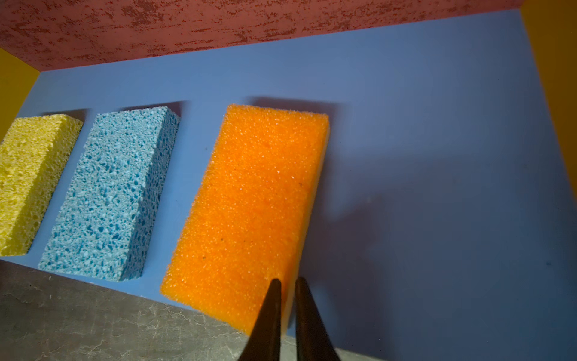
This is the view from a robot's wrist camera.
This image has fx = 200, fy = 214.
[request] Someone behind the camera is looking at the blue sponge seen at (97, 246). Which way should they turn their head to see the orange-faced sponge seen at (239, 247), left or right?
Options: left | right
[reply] right
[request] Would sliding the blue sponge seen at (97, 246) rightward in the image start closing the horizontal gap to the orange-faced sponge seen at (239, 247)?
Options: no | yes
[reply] yes
